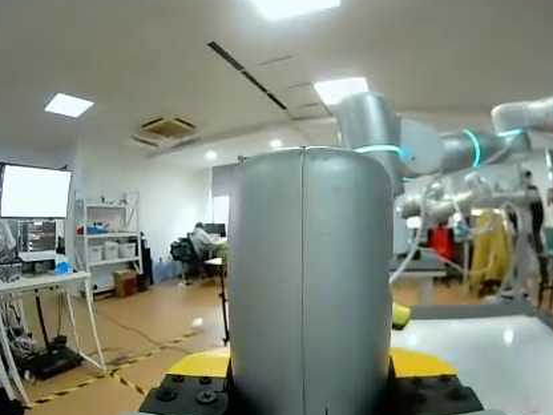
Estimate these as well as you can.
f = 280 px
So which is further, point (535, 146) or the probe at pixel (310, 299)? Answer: That would be point (535, 146).
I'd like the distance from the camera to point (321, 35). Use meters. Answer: 2.120m.
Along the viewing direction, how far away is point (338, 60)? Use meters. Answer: Somewhere near 2.518m.
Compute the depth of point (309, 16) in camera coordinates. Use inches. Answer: I'd say 74.2in.
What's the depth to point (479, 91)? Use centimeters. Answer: About 259.4cm.
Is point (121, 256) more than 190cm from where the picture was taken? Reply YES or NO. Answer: YES
